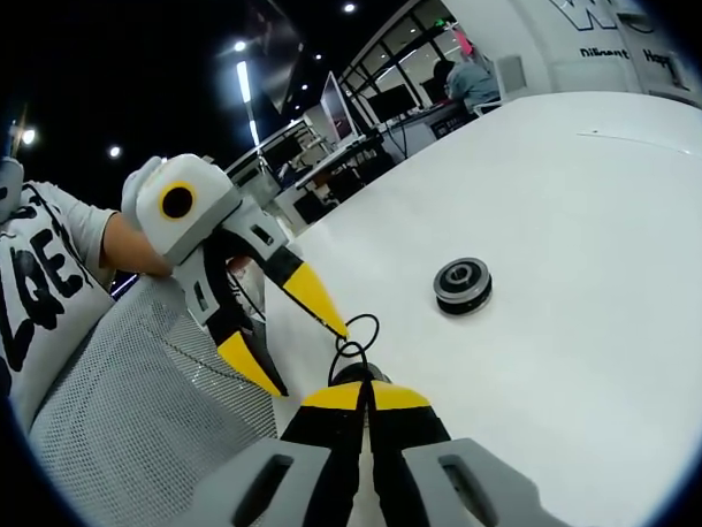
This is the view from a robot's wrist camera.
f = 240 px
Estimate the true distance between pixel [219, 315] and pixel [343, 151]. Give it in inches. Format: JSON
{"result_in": 26.0}
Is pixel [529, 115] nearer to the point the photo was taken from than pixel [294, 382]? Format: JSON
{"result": false}
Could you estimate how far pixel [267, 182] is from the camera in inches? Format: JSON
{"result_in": 159.0}
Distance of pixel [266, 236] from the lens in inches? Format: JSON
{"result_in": 6.3}
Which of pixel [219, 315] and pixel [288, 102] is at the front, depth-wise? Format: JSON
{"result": "pixel [219, 315]"}
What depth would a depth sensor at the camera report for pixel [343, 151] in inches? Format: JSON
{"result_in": 26.8}
